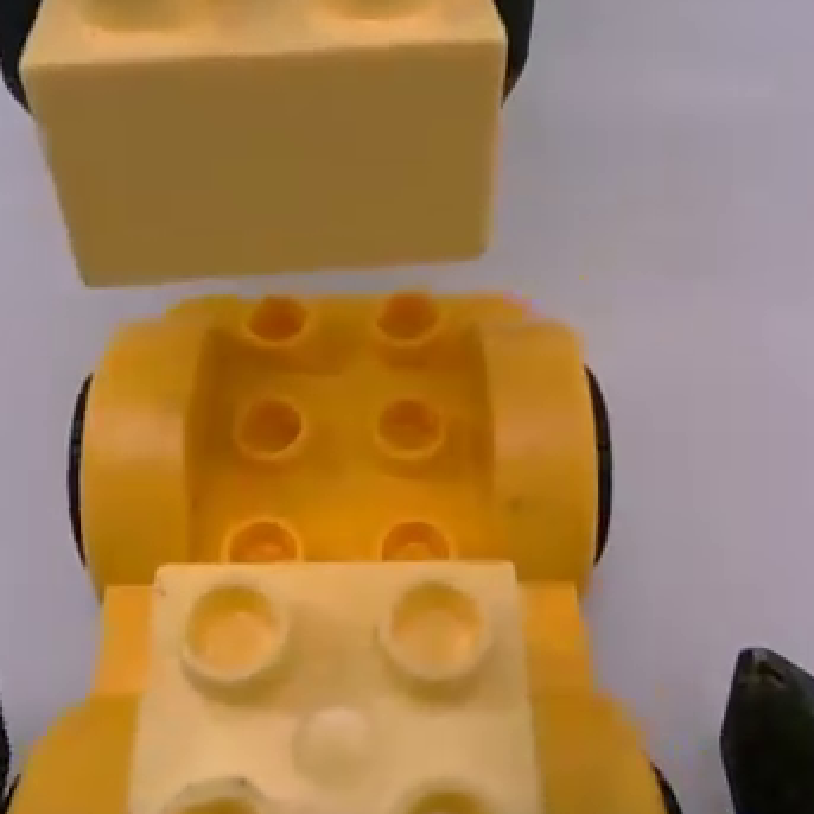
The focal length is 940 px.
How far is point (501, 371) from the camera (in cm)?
10.5
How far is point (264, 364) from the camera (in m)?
0.112
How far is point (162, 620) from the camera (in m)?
0.079
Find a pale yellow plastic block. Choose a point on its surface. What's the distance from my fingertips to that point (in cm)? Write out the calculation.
Where the fingertips would meet: at (361, 708), depth ≈ 9.5 cm
Pale yellow plastic block: at (333, 770), depth ≈ 7.1 cm
Ahead = object depth − fingertip depth = 7.1 − 9.5 = -2.4 cm
Right of the fingertips ≈ -0.2 cm
Down from the fingertips ≈ -0.4 cm
Distance = √(ahead² + right² + down²) = √((-2.4)² + (-0.2)² + (-0.4)²) = 2.4 cm
